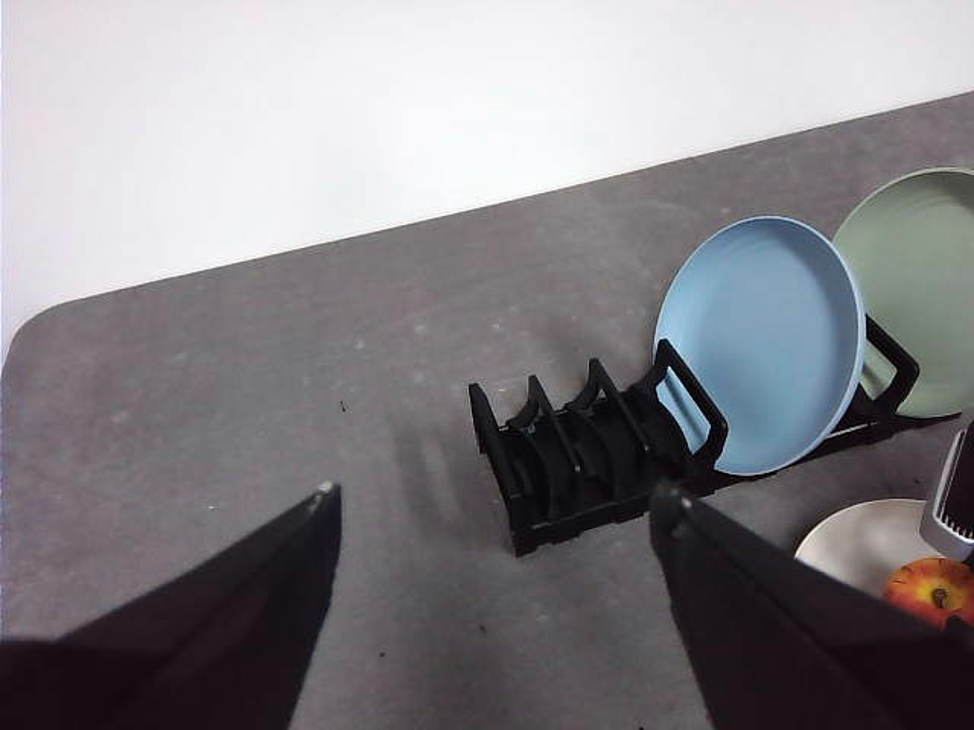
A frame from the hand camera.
Direction check: does moving the apple at x=932, y=589 to the black plate rack at x=572, y=464 mean going left or right in the image? left
in the picture, is the black plate rack at x=572, y=464 down or up relative to the apple at x=932, y=589? up
